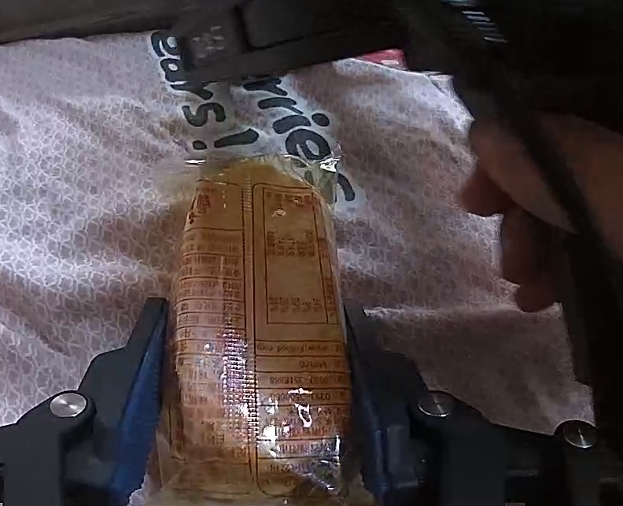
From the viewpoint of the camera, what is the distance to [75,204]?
140 mm

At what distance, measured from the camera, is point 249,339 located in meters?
0.100

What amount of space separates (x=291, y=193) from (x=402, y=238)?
0.047 m

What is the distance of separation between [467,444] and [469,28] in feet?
0.215

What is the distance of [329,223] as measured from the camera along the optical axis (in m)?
0.124

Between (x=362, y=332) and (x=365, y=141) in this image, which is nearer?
(x=362, y=332)

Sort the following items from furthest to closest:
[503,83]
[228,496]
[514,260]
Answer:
[514,260], [228,496], [503,83]

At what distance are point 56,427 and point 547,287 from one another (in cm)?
10.8

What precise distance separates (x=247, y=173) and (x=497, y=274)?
0.089 meters

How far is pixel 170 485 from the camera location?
0.300ft

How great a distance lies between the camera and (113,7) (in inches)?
7.27

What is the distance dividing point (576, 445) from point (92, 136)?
0.170m

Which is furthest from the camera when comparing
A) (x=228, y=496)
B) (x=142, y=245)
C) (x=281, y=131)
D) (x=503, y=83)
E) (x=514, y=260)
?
(x=281, y=131)

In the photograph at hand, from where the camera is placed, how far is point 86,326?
0.121 metres

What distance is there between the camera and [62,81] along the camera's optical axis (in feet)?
0.561

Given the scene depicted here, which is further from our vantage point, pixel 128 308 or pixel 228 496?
pixel 128 308

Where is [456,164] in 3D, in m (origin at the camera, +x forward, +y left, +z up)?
(0.178, -0.056, 0.032)

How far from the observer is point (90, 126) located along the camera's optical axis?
160mm

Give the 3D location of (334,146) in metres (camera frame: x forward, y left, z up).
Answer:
(0.176, -0.009, 0.039)

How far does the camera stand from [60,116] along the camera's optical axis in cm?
16.0

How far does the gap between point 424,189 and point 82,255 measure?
11.7cm

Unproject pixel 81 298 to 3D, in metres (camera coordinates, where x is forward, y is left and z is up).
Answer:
(0.123, 0.063, -0.014)

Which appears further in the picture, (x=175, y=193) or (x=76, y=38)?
(x=76, y=38)
